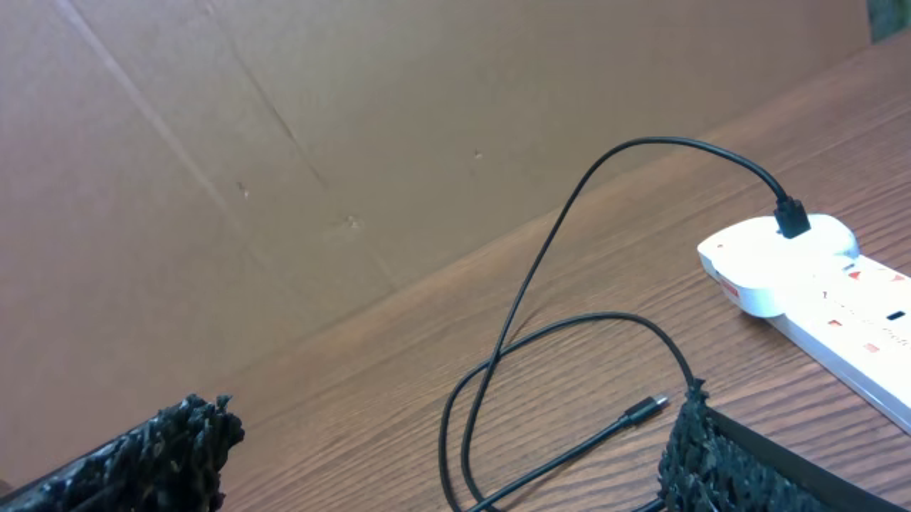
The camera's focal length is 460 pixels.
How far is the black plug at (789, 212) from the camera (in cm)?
27.8
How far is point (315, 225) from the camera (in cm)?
63.5
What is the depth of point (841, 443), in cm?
22.5
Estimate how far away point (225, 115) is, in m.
0.578
